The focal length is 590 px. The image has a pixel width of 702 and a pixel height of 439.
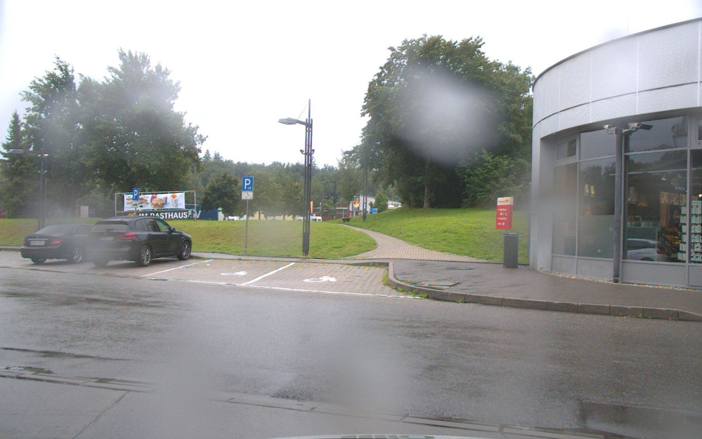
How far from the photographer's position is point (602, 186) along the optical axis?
2191 centimetres

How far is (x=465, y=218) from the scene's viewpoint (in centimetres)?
3343

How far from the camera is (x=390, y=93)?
1625 inches

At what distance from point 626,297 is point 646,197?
9.16 metres

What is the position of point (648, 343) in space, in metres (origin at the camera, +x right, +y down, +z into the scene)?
(3.77, 1.57, 7.61)

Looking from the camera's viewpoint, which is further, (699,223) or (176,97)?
(176,97)

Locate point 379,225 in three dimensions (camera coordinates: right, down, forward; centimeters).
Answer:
(154, 61, 3960)

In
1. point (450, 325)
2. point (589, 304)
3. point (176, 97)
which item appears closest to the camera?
point (450, 325)

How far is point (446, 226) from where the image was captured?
30.5 m

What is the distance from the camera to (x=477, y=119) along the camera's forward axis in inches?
1715

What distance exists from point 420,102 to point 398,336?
34669 mm

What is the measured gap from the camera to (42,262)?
68.4ft

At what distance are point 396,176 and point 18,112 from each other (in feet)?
101

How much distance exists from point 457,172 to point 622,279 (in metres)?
29.4

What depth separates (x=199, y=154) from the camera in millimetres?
54495

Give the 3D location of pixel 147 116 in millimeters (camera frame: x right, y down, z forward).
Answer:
(-17831, -8050, 50439)

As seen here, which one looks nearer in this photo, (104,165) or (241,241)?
(241,241)

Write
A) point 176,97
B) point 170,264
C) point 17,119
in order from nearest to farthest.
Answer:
point 170,264 < point 17,119 < point 176,97

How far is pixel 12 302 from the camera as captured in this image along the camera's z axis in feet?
35.1

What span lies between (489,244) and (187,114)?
146ft

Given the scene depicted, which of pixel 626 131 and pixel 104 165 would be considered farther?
pixel 104 165

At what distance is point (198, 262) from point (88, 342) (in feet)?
48.4

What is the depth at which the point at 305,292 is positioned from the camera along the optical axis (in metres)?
12.8
